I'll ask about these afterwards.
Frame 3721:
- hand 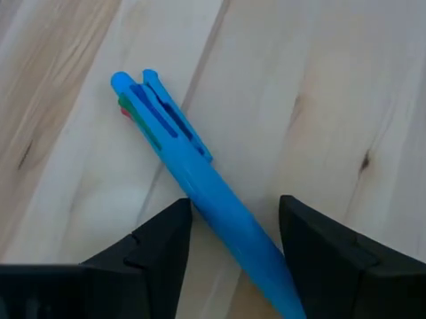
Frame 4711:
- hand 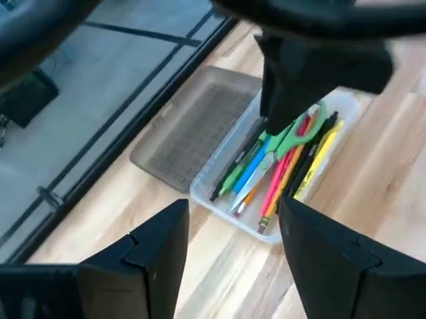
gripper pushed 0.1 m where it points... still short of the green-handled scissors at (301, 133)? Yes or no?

Yes.

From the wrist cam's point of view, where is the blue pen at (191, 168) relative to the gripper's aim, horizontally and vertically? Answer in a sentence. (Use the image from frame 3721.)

The end effector points straight at the blue pen at (191, 168) after shifting 0.016 m left and 0.023 m up.

